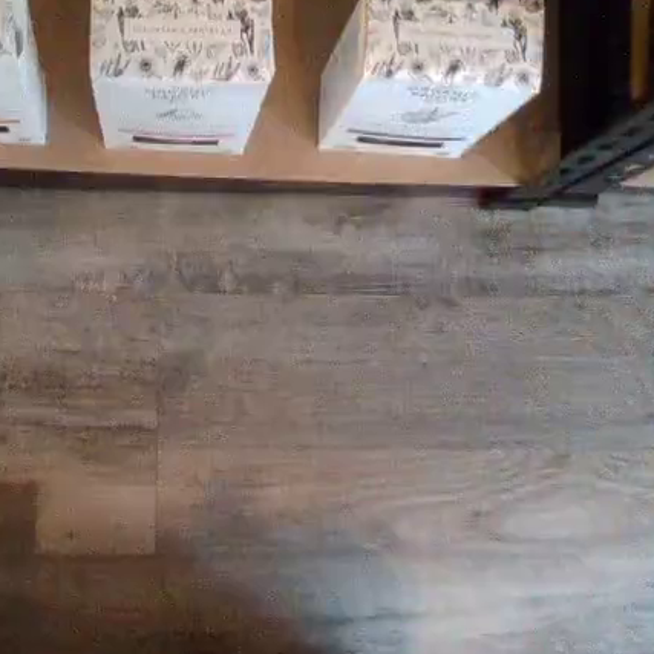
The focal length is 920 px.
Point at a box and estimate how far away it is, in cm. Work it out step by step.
Position in the image: (181, 52)
Opposite edges: (91, 65), (273, 70)
Span in the image = sqrt((273 - 91)**2 + (70 - 65)**2) = 182 px
Real span ~ 12.1 cm
Distance = focal length * real span / span in the image = 920 * 12.1 / 182 = 61.2 cm
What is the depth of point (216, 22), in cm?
61.0
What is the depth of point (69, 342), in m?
0.846
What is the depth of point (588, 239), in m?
0.878
